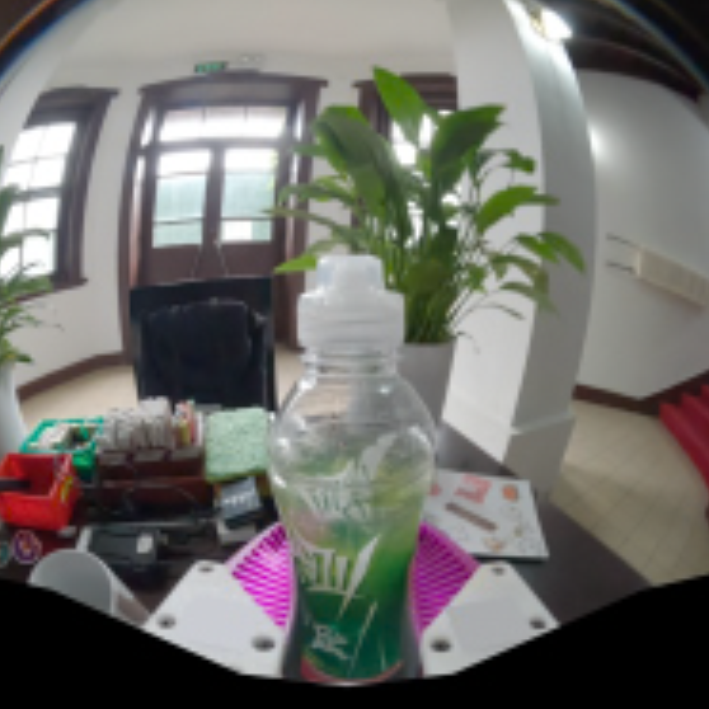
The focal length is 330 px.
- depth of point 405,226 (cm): 43
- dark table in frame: Yes
